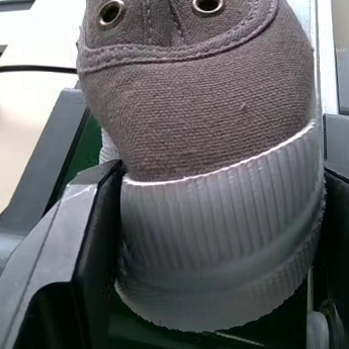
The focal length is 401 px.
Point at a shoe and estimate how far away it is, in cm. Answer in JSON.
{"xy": [203, 112], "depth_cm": 7.7}
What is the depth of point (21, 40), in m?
0.26
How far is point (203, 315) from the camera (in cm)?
8.6
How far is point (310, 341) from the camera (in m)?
0.08
